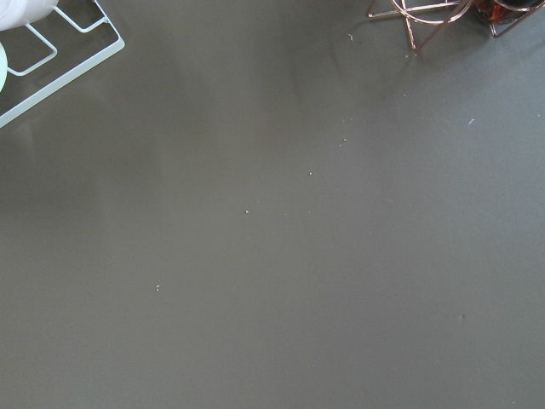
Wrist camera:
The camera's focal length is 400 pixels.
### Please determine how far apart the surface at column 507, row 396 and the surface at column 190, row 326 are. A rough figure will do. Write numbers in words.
thirty-two centimetres

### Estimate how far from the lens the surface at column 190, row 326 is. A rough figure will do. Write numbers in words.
thirty-eight centimetres

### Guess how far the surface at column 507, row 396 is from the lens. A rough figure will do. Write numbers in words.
thirty-nine centimetres

